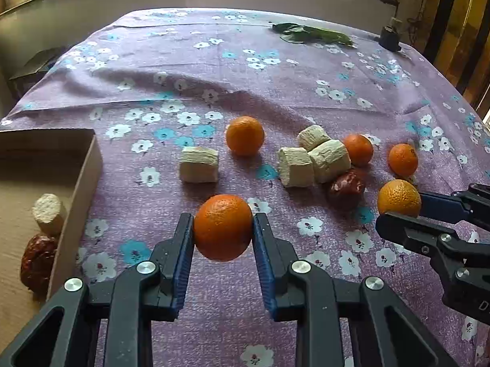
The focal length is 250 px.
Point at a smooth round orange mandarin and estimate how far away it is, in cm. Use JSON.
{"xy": [222, 226], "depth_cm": 10.7}
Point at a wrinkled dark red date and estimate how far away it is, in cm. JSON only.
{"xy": [38, 260], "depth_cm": 12.1}
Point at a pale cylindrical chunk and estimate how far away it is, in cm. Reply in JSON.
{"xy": [48, 212], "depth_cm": 15.4}
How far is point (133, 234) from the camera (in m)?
0.171
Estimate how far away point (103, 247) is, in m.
0.161
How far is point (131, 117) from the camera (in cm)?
27.0
